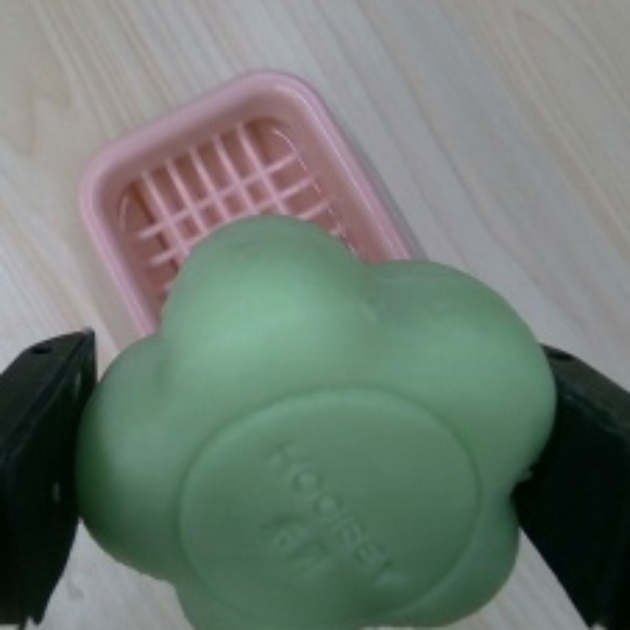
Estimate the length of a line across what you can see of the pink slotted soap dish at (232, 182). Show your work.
Actual span ≈ 8.7 cm
Edge pixels: (108, 277), (355, 153)
Apparent span = √((355 − 108)² + (277 − 153)²) = 276 px
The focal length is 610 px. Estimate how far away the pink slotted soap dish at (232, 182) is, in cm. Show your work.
Depth = focal length × actual span ÷ apparent span = 610 × 8.7 ÷ 276 = 19.2 cm
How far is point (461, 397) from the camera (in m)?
0.071
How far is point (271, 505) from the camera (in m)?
0.073
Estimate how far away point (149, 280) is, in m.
0.191
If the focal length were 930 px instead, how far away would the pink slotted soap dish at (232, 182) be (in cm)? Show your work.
Depth = focal length × actual span ÷ apparent span = 930 × 8.7 ÷ 276 = 29.3 cm
